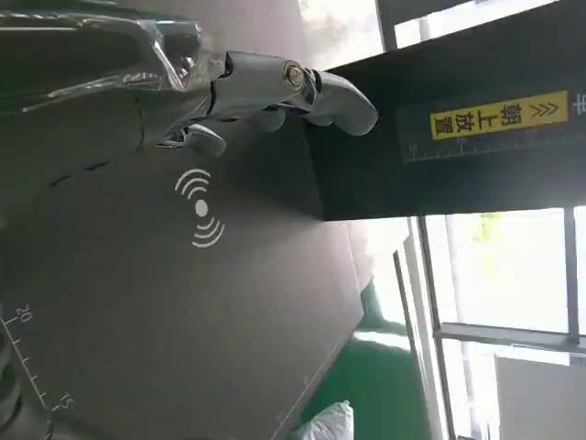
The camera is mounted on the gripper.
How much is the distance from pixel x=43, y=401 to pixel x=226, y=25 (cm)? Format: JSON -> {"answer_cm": 27.5}
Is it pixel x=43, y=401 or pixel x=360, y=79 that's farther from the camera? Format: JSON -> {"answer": "pixel x=360, y=79"}
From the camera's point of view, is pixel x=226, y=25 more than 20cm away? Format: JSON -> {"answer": true}
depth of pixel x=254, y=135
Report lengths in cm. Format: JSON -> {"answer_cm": 32.7}
